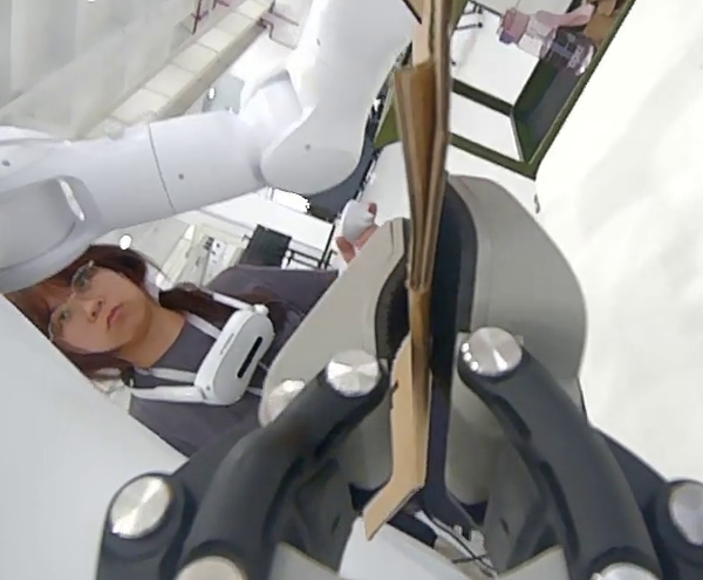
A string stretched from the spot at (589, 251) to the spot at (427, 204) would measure 472 millimeters.
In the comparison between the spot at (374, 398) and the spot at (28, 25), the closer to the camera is the spot at (374, 398).
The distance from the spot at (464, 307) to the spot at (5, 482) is 359 millimeters.
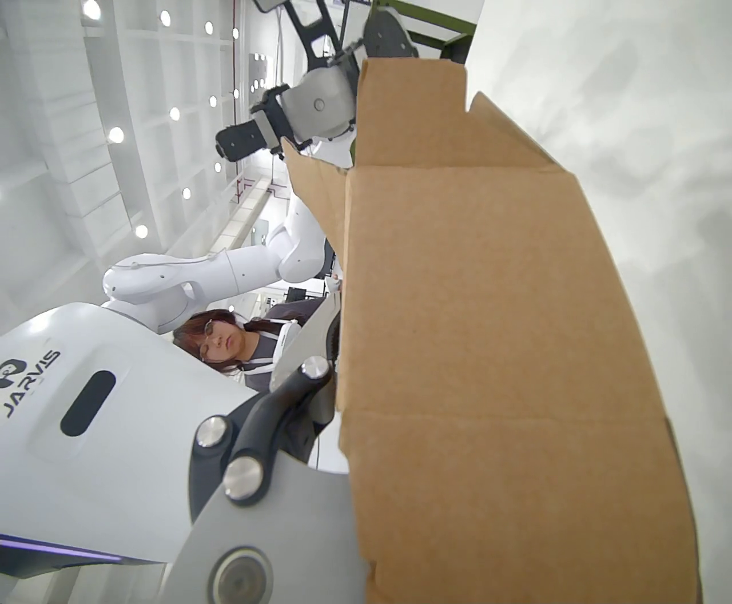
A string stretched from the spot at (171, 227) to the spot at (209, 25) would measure 3956 millimeters.
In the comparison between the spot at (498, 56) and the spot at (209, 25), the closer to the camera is the spot at (498, 56).
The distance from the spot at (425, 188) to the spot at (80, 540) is 411 millimeters.
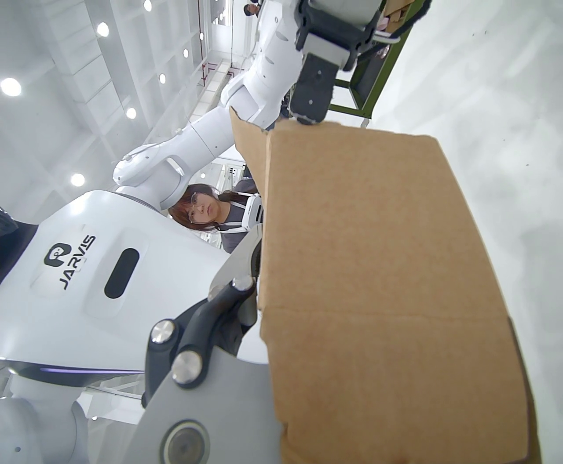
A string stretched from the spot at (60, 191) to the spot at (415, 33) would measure 5025 millimeters.
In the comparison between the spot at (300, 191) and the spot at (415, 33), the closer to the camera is the spot at (300, 191).
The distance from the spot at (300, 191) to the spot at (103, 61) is 5578 millimeters.
